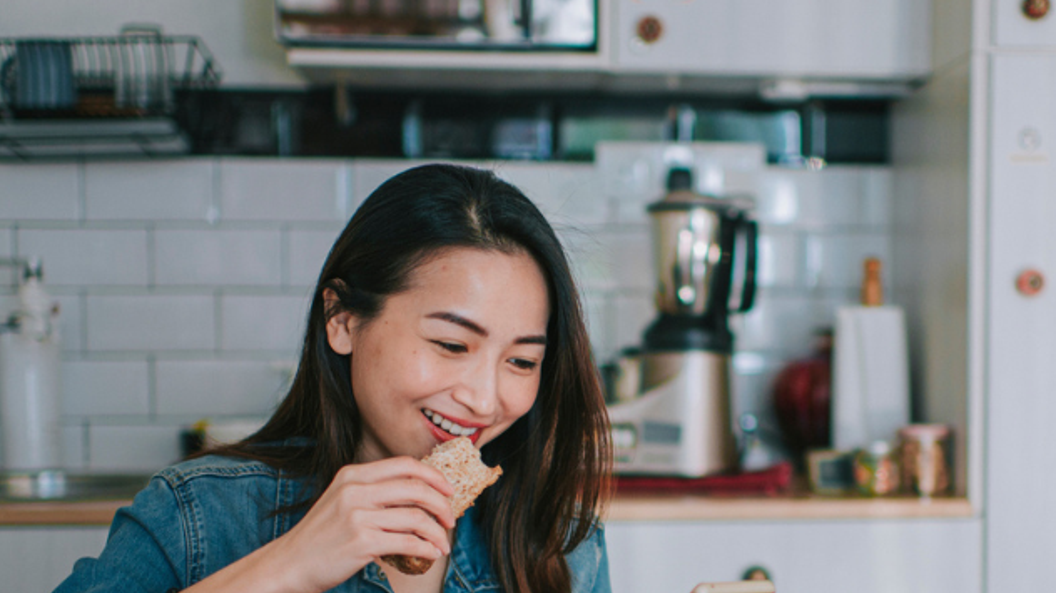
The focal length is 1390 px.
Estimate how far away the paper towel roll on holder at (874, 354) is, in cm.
259.8
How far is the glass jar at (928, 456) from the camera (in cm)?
243.2
